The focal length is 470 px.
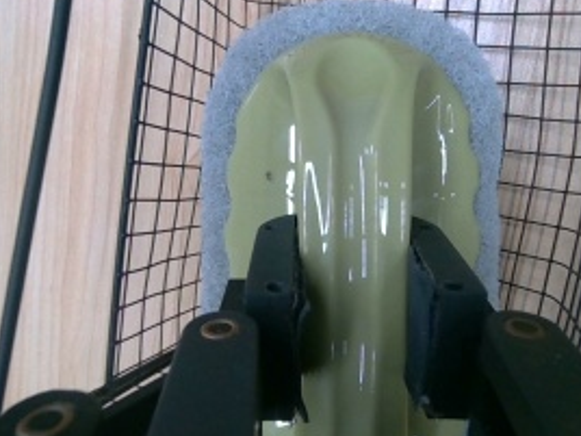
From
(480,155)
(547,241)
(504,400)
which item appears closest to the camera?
(504,400)

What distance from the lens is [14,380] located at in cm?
30.1

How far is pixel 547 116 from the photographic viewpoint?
0.177 m

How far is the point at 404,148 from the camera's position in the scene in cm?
8.6

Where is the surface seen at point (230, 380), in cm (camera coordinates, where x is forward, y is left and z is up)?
(6.1, 0.8, -2.1)

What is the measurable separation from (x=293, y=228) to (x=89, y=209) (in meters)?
0.208

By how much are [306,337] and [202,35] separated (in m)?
0.181

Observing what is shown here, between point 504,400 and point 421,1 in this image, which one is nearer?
point 504,400

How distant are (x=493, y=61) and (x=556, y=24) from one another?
0.024 m

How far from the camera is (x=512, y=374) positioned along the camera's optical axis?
61mm

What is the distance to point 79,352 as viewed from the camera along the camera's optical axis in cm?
27.7

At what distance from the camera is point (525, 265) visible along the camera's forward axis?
0.184 metres

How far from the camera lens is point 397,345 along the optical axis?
8.5cm

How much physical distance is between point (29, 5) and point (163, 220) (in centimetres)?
15.6

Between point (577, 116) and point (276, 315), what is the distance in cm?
15.5

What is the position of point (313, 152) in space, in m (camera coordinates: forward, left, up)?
(0.088, -0.004, 0.012)

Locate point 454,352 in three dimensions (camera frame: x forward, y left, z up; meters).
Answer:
(0.076, -0.027, -0.022)

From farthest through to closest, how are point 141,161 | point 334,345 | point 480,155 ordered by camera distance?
point 141,161
point 480,155
point 334,345

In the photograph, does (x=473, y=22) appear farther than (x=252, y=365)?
Yes

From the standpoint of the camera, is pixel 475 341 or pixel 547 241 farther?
pixel 547 241

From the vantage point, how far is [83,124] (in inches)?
10.52

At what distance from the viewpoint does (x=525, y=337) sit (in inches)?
2.72
